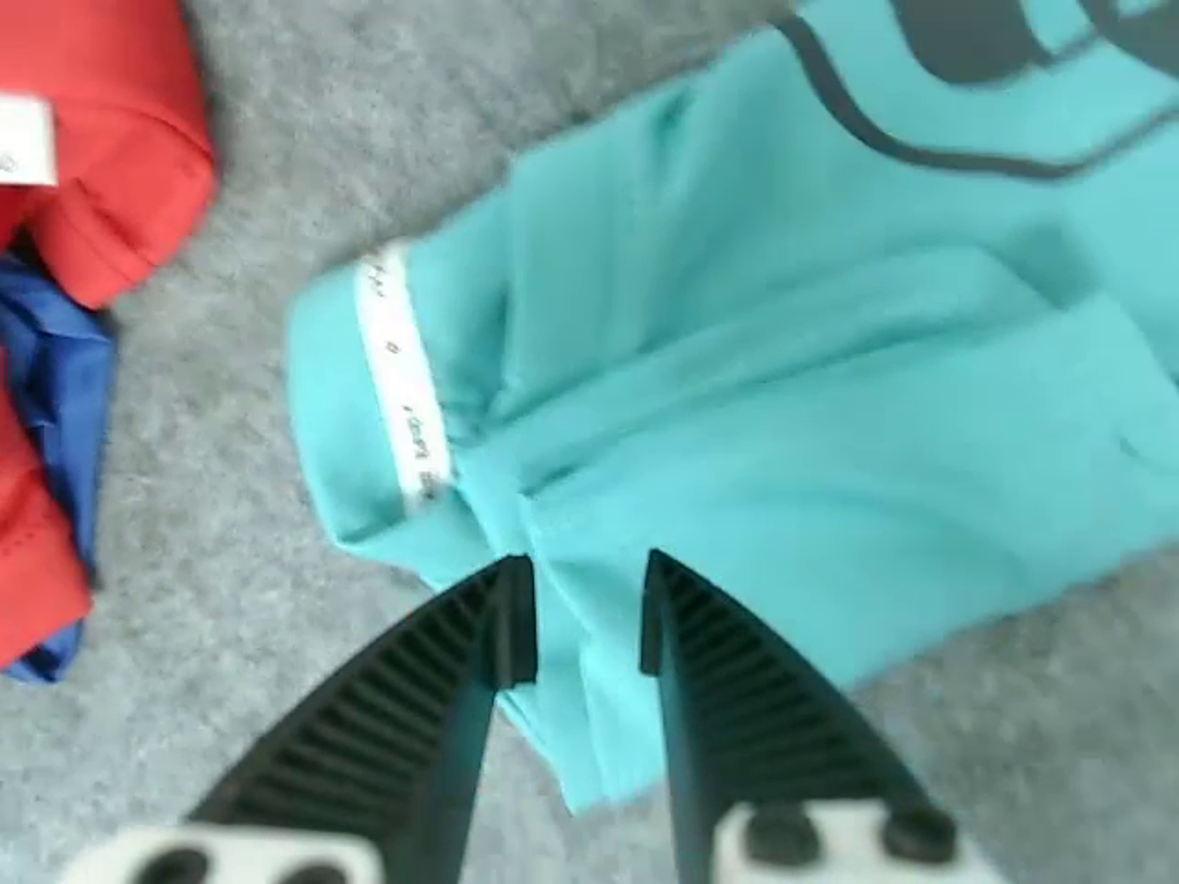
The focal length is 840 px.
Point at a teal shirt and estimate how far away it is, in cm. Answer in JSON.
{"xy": [829, 369], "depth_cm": 16.2}
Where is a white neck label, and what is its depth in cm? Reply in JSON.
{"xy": [408, 387], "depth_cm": 16.7}
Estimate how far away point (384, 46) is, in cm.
16.3
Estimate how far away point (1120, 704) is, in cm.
18.0
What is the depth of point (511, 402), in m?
0.169
